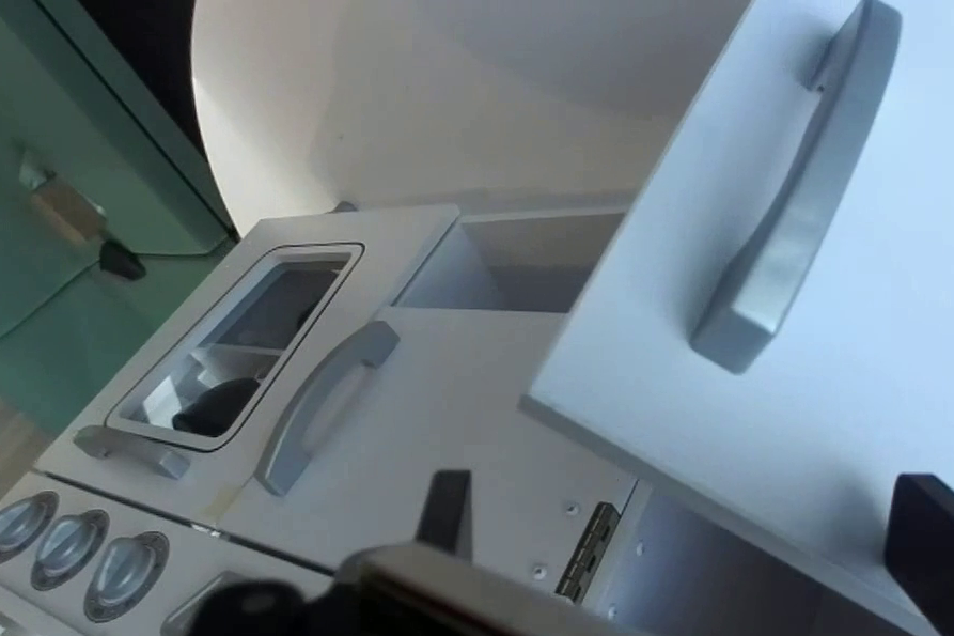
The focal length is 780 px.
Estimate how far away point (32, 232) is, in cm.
194.9
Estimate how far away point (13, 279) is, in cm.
194.8
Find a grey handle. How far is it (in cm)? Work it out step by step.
Pixel: (363, 351)
Edge pixels: (261, 484), (381, 322)
Apparent size = sqrt((381 - 261)^2 + (484 - 322)^2) = 202 px
True size ≈ 12.3 cm
Distance = focal length * true size / apparent size = 780 * 12.3 / 202 = 47.5 cm
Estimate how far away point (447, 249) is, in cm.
59.1
